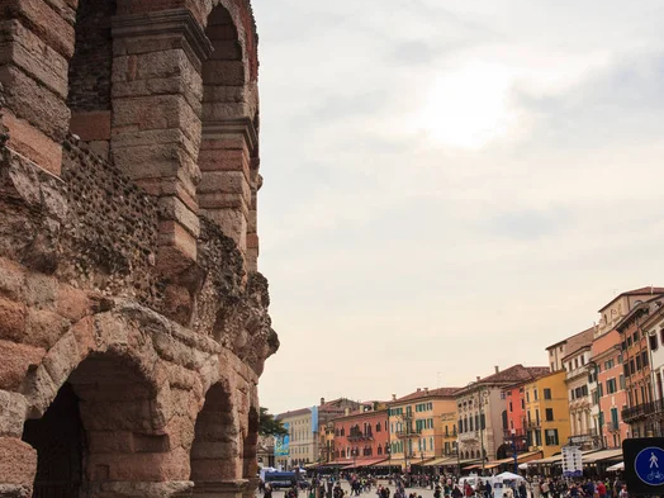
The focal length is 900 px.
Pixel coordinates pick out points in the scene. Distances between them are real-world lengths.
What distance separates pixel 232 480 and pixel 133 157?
12.5ft

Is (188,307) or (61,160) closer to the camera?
(61,160)

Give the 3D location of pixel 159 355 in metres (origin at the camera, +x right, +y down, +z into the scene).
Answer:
(-1.43, 0.88, 7.43)

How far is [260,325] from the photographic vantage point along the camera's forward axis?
37.1ft

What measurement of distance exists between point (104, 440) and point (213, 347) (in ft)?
5.73

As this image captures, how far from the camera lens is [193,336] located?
8.25 metres

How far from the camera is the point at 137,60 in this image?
8.49 m

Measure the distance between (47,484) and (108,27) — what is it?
4.33 m

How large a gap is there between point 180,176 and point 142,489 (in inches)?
110

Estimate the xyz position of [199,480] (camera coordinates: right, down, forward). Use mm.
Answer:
(-1462, 2560, 9939)

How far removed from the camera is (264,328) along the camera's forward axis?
462 inches

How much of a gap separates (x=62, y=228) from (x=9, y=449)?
4.91 feet

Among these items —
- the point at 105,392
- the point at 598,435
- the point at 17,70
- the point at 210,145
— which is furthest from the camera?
the point at 598,435

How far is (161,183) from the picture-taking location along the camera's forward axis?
8.19 meters

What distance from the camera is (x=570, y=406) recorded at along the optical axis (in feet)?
195

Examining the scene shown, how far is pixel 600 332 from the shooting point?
54.6 m

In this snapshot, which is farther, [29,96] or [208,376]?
[208,376]

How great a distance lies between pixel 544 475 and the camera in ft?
170

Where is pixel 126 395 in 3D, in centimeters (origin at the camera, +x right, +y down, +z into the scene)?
(-169, 120, 738)

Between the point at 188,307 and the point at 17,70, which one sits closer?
the point at 17,70

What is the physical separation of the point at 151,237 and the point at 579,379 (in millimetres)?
53992

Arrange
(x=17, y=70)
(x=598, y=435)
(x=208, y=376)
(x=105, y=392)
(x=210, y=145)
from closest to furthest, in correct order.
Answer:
1. (x=17, y=70)
2. (x=105, y=392)
3. (x=208, y=376)
4. (x=210, y=145)
5. (x=598, y=435)

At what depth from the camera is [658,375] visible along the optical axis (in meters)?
41.9
